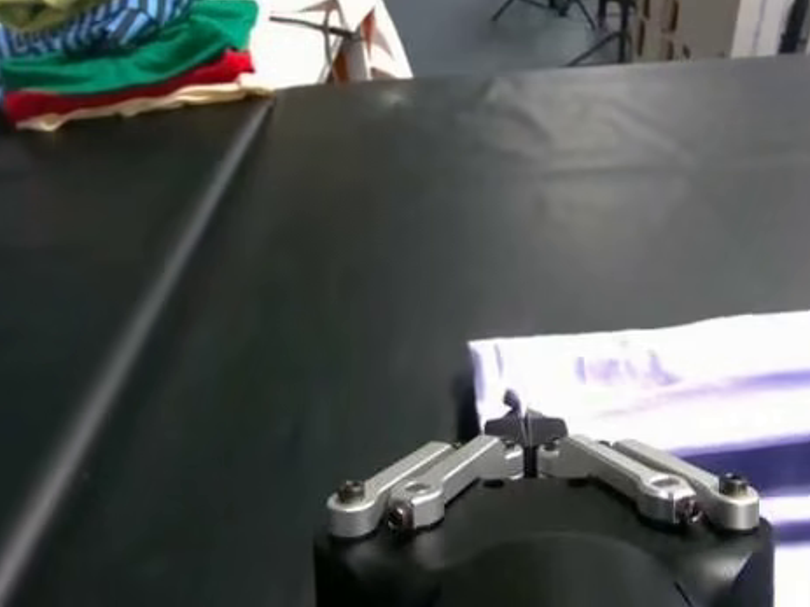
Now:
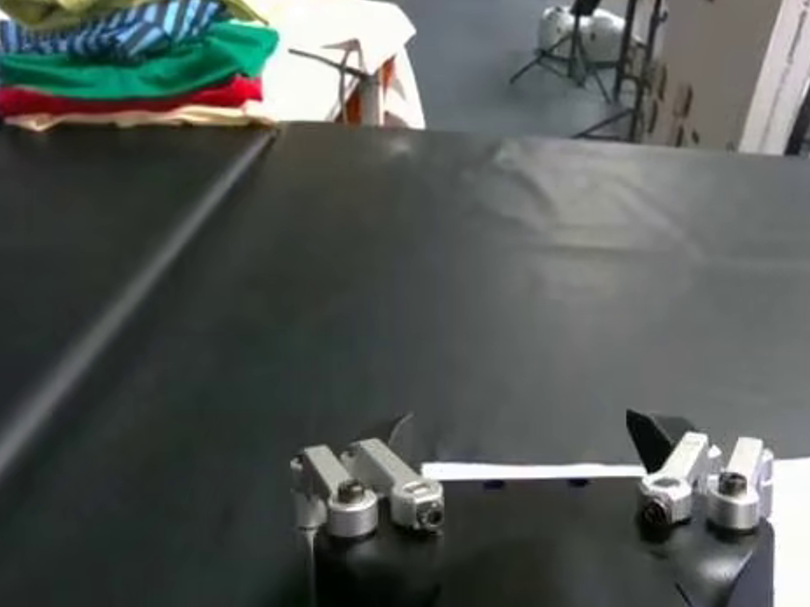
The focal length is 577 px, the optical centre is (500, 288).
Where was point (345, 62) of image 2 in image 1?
[327, 22]
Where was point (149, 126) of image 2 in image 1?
[152, 112]
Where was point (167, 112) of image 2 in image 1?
[166, 96]
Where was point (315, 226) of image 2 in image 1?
[327, 184]
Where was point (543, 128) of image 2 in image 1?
[531, 64]
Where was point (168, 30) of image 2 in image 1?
[153, 14]
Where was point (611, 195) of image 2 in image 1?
[604, 117]
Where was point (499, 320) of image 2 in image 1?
[511, 247]
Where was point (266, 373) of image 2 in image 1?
[307, 320]
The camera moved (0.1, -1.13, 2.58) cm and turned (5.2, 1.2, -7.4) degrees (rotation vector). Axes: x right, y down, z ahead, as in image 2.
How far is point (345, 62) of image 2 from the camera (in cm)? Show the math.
Match in image 1: (327, 22)
Lens distortion: small
Corrected for the turn = (327, 22) rotated by (-5.2, -1.2, 7.4) degrees = (352, 62)
Parallax in x = 352 - 345 = 7 px, too small to triangulate
Depth by eye ≈ 71.4 cm
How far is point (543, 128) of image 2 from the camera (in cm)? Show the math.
Match in image 1: (531, 64)
Lens distortion: small
Corrected for the turn = (531, 64) rotated by (-5.2, -1.2, 7.4) degrees = (543, 127)
Parallax in y = 127 - 128 = -1 px, too small to triangulate
Depth by eye ≈ 266.1 cm
